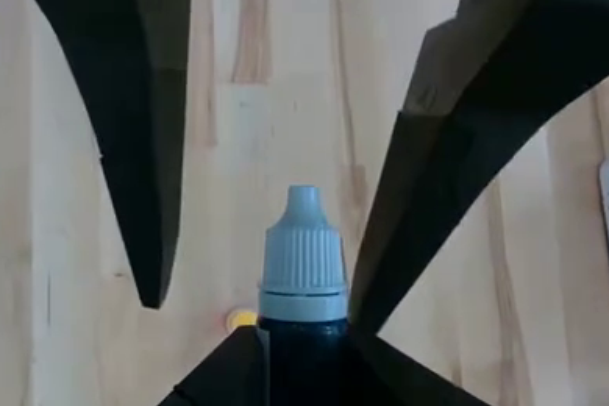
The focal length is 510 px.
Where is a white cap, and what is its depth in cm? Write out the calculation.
Position in the image: (303, 283)
Opposite edges: (303, 186), (303, 322)
Size in pixels = 322 - 186 = 136 px
Real size ≈ 2.6 cm
Distance = focal length * real size / size in pixels = 510 * 2.6 / 136 = 9.8 cm
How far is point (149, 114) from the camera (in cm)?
9.1
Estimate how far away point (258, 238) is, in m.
0.37
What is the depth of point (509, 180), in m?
0.40
